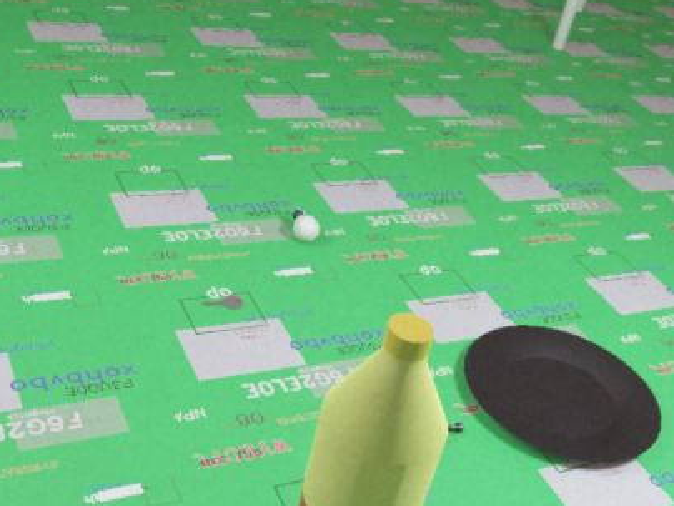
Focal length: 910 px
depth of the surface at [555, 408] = 102.5 cm.
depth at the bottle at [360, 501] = 60.2 cm.
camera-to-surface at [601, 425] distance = 101.6 cm.
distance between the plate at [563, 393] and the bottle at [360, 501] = 51.4 cm.
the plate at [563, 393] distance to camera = 105.1 cm.
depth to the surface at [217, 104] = 154.0 cm.
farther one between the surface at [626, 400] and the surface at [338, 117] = The surface at [338, 117].
